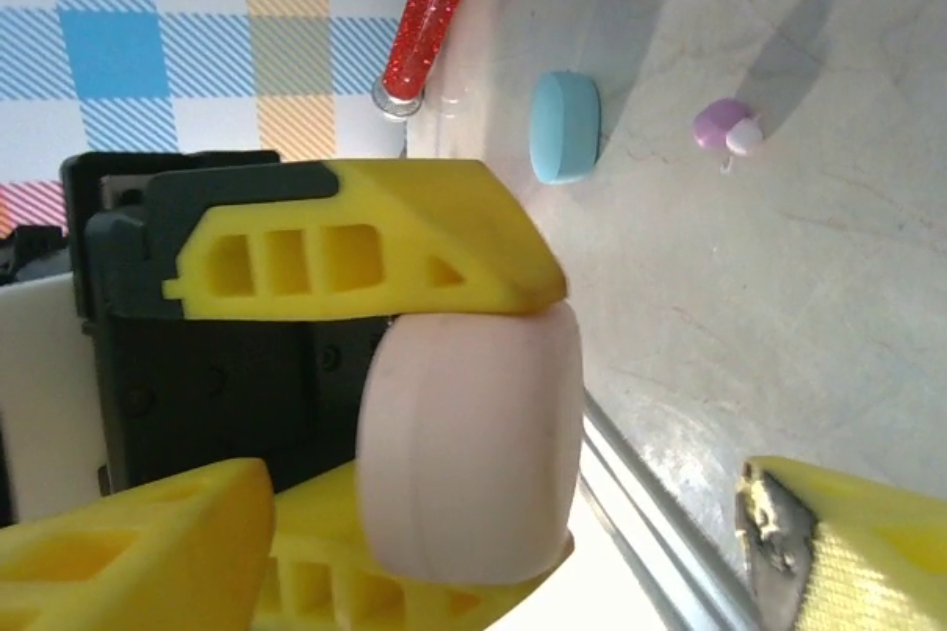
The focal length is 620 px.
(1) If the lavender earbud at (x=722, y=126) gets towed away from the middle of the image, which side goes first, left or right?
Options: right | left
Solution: right
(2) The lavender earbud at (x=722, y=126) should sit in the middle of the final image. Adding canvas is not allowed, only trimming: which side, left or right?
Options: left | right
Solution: left
